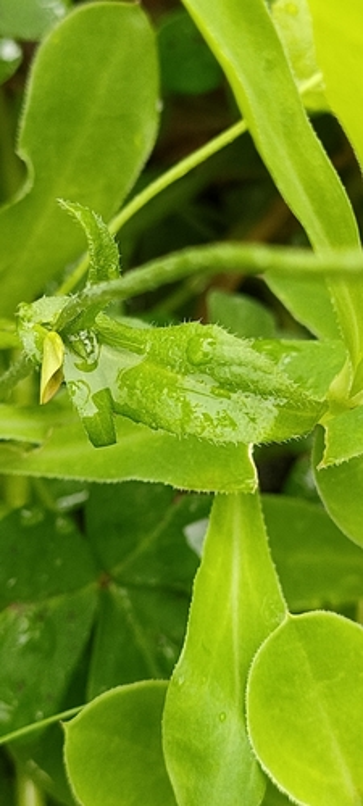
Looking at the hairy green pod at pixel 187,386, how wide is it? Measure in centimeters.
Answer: 1.0
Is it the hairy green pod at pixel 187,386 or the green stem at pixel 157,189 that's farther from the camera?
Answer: green stem
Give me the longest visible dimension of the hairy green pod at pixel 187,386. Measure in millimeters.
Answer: 23
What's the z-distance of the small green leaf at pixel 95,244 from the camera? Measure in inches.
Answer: 4.8
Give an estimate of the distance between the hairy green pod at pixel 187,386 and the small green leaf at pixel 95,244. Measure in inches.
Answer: 0.6
